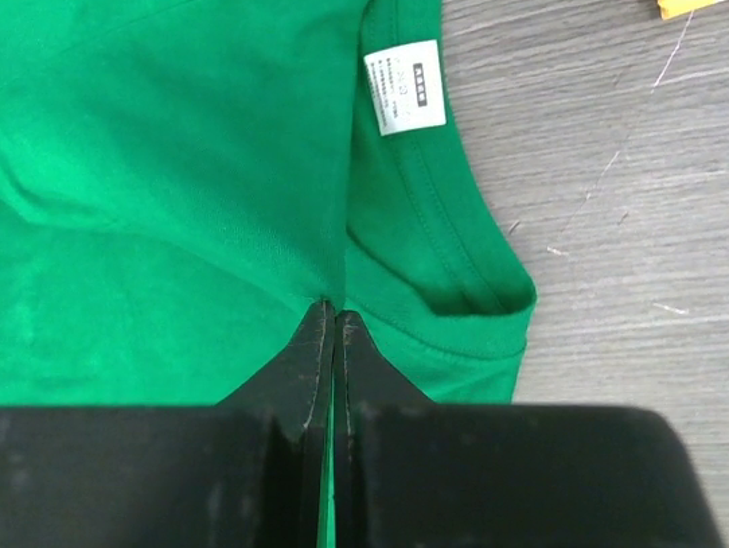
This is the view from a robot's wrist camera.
What's the distance to the point at <607, 182> from the camera position in meters? Round it. Answer in a sentence.

In this image, the depth of the point at <607, 182> is roughly 0.20 meters.

Please tell me the depth of the point at <526, 330> as seen from the camera. [meters] Round it. Answer in a sentence.

The range from the camera to the point at <526, 330> is 0.20 meters.

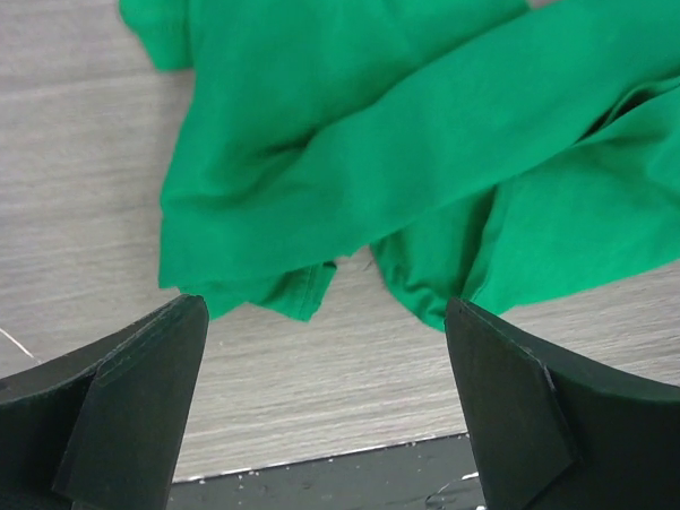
What's the distance to the point at <211, 171> from the camera position in meters? Round it. Answer in a sentence.

In this image, the depth of the point at <211, 171> is roughly 0.18 meters.

Please tell me the depth of the point at <216, 78> as seen from the camera. [meters] Round it. Answer in a sentence.

The range from the camera to the point at <216, 78> is 0.18 meters.

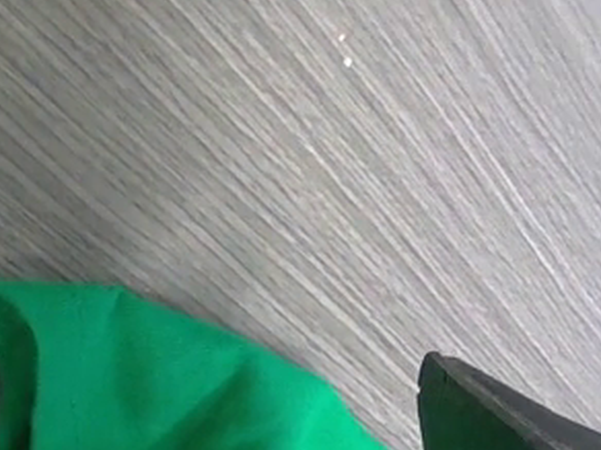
What's the distance to the point at <445, 64> from the camera position in meters? Round it. Answer in a sentence.

In this image, the depth of the point at <445, 64> is roughly 0.24 meters.

Please tell me the depth of the point at <85, 358> as seen from the camera. [meters] Round it. Answer in a sentence.

The range from the camera to the point at <85, 358> is 0.17 meters.

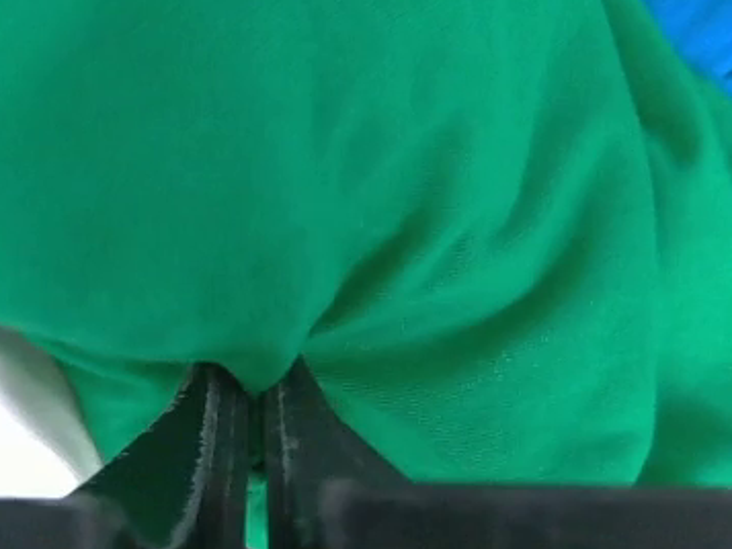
What's the distance to the point at <468, 107> from the camera position in meters? Round it. Answer in a sentence.

In this image, the depth of the point at <468, 107> is roughly 0.12 meters.

Please tell me the depth of the point at <3, 271> as seen from the camera. [meters] Round it. Answer in a sentence.

The range from the camera to the point at <3, 271> is 0.11 meters.

